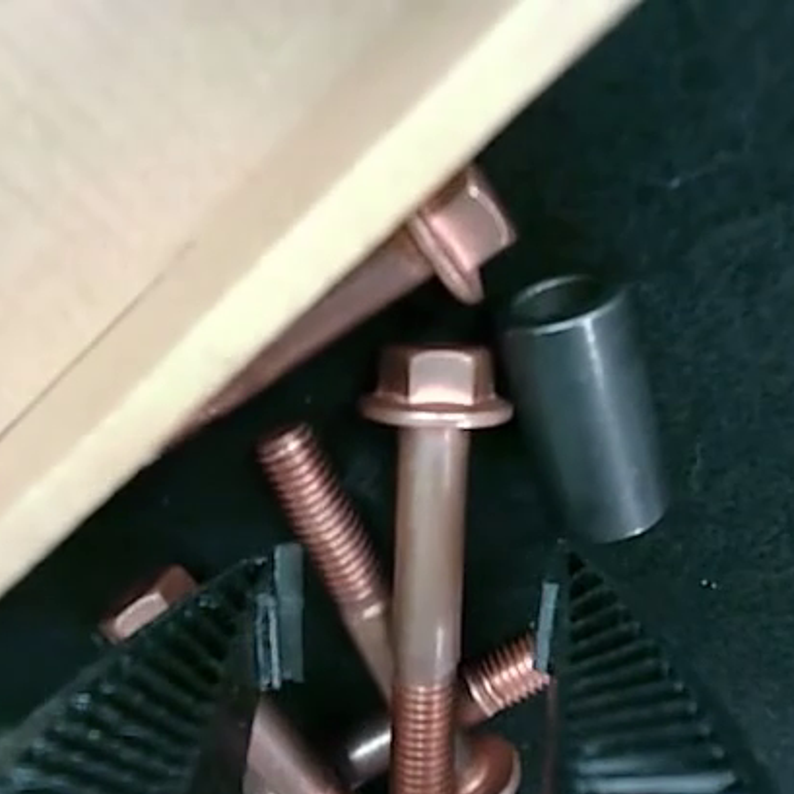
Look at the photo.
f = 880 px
Which side of the image centre is crowded by the cardboard box at (59, 255), right or left?
A: right
B: left
Answer: B: left
Is the pixel column number of the cardboard box at (59, 255) lower than that of the image's centre column?
A: yes
B: no
Answer: A: yes
